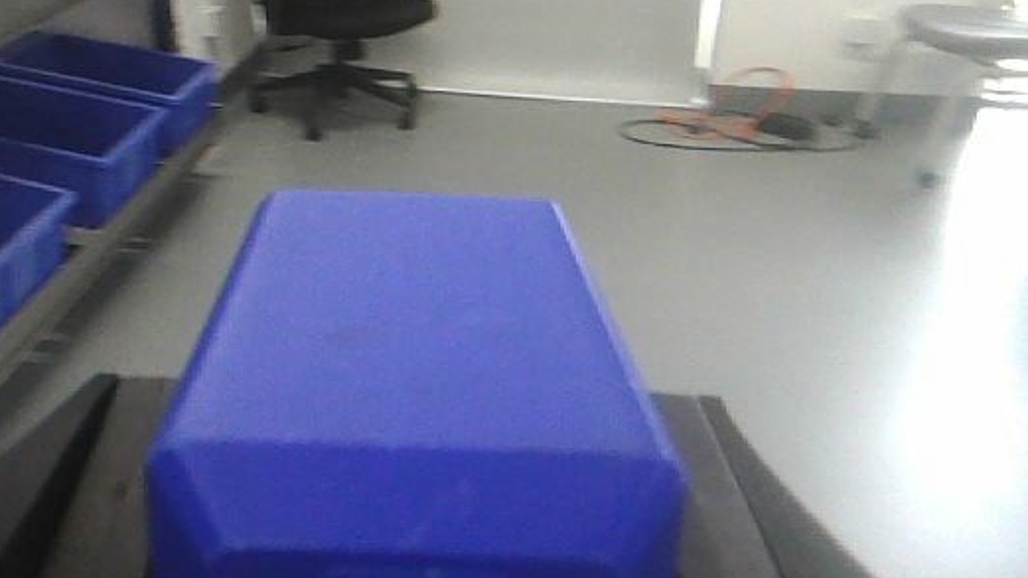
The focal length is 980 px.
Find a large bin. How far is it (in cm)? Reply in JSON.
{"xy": [415, 482], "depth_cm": 7.8}
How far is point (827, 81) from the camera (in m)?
3.36
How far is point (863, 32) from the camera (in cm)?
328.0
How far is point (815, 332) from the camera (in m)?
2.10
